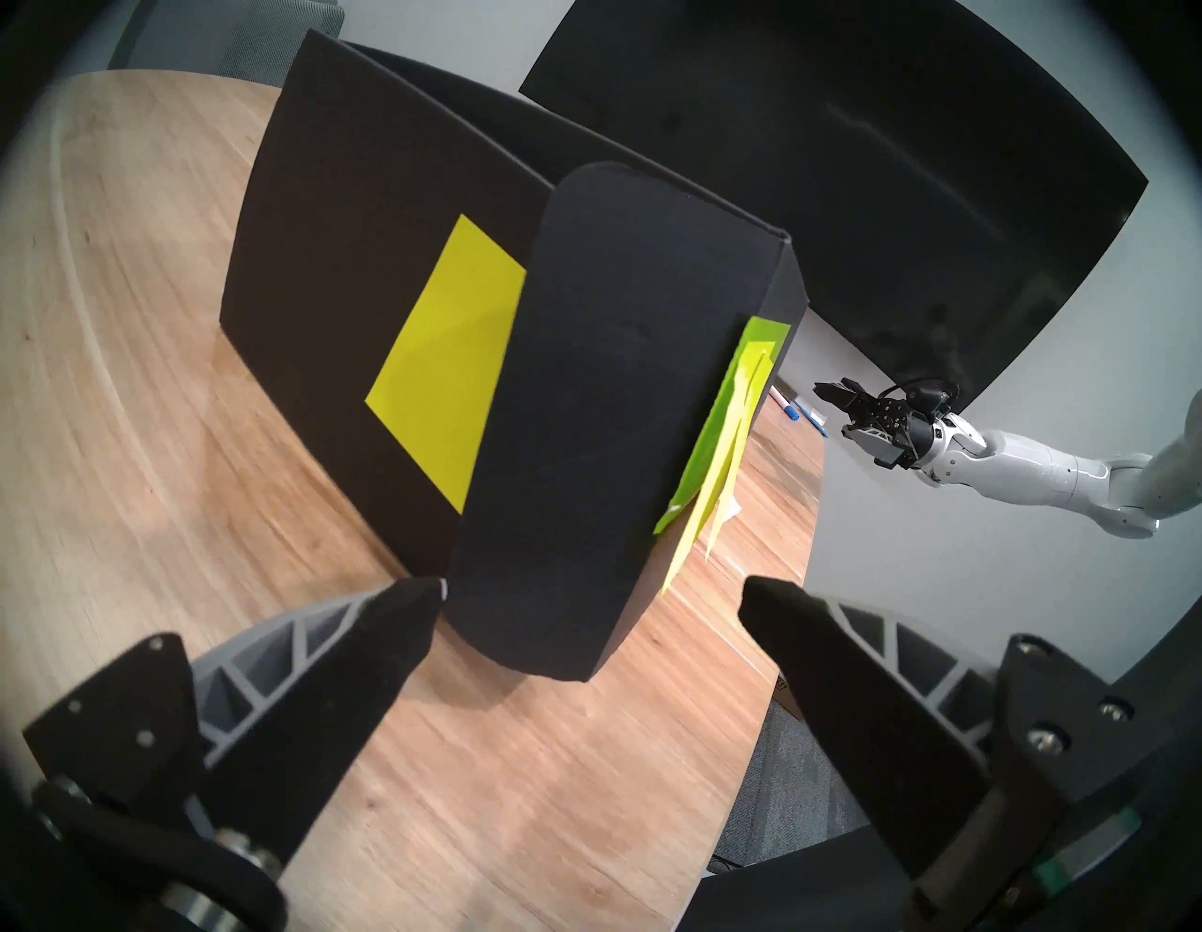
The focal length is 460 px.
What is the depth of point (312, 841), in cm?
10.5
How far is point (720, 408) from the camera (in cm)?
11.2
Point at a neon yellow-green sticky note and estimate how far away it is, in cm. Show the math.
Location: (435, 383)
Edge pixels: (413, 458), (476, 225)
Span in the image = sqrt((476 - 413)^2 + (458 - 225)^2) = 241 px
True span: about 7.9 cm
Depth = focal length * true span / span in the image = 460 * 7.9 / 241 = 15.1 cm
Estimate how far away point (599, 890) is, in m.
0.14
